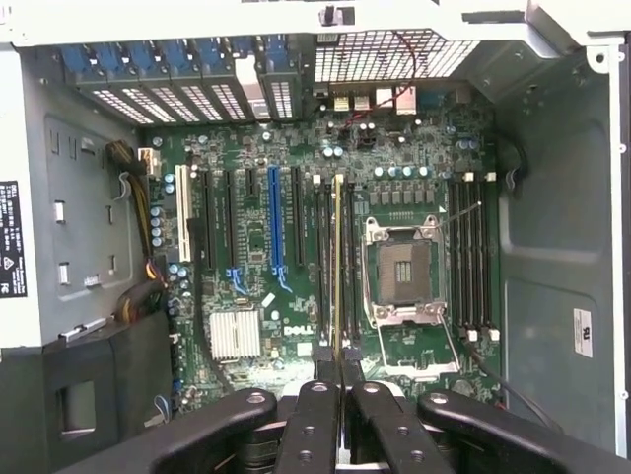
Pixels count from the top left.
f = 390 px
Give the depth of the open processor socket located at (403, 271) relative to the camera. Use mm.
approximately 361 millimeters
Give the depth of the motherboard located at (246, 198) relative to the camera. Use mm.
approximately 357 millimeters
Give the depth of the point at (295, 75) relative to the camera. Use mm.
approximately 251 millimeters
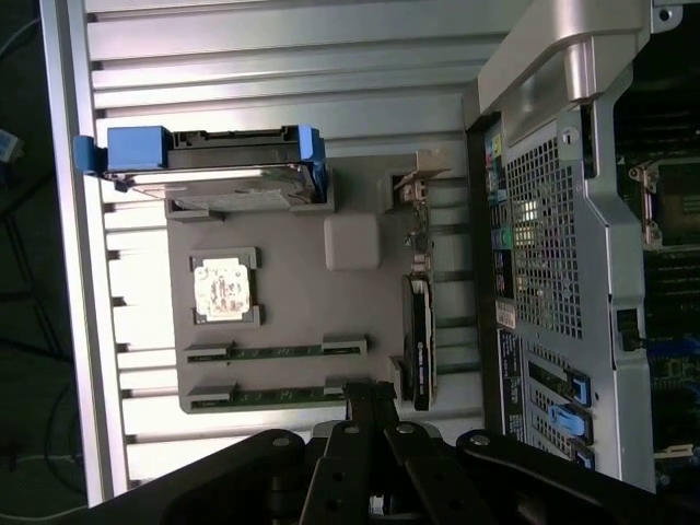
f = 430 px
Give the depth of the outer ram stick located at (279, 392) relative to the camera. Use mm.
approximately 354 millimeters
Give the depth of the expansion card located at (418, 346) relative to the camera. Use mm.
approximately 287 millimeters
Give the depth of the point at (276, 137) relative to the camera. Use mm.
approximately 209 millimeters
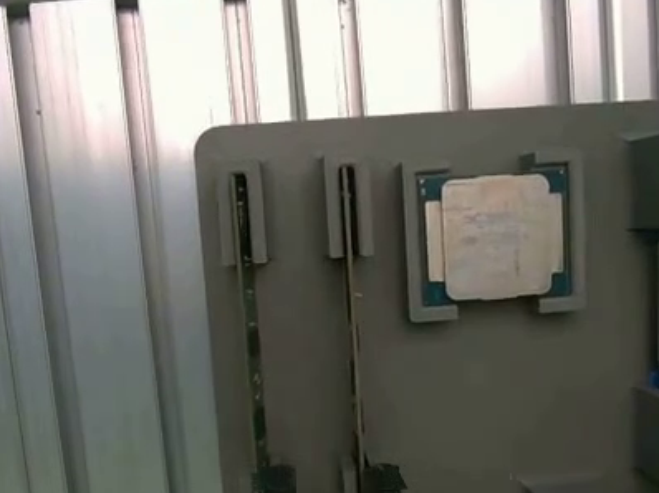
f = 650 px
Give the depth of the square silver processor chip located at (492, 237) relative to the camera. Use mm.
approximately 234 millimeters
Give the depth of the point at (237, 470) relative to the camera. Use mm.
approximately 243 millimeters
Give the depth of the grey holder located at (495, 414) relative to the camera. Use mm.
approximately 249 millimeters
